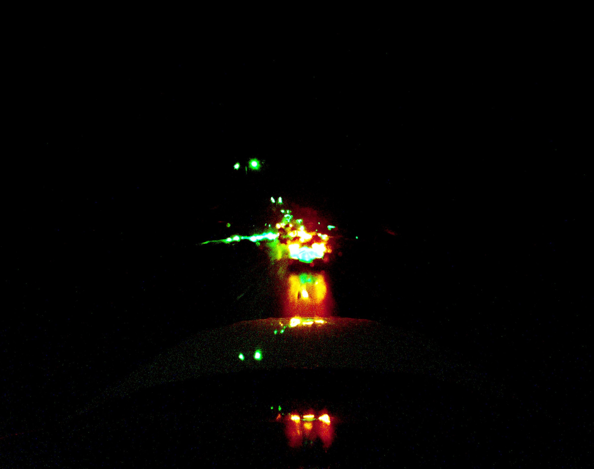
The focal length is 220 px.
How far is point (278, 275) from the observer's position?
26.0ft

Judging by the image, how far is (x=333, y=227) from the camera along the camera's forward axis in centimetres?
5474

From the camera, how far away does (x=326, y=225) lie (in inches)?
2152

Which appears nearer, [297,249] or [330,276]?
[330,276]

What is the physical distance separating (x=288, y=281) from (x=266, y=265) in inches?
142

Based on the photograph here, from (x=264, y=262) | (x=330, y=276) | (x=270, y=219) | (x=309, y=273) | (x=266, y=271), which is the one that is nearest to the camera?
(x=330, y=276)

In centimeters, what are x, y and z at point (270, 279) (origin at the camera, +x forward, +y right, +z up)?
(735, -100, -151)

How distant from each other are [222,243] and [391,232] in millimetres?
18565

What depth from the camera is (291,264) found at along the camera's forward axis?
32.8 feet

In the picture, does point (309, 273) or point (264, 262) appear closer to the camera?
point (309, 273)

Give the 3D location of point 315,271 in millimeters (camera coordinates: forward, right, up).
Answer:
(9443, 611, -1589)

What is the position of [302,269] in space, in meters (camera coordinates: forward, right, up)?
(9.36, 0.07, -1.51)

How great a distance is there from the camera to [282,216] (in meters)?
57.9

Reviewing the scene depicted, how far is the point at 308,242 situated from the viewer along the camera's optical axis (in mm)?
9974

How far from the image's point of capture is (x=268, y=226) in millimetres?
57600

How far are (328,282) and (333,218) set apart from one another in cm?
4853

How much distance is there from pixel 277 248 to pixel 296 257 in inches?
1900

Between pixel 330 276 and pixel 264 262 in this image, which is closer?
pixel 330 276

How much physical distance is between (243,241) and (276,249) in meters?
33.6

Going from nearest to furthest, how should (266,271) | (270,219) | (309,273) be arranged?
(309,273) → (266,271) → (270,219)

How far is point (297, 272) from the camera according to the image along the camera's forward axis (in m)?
8.48

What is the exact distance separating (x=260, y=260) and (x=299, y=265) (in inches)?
123

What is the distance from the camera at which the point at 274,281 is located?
7141 millimetres
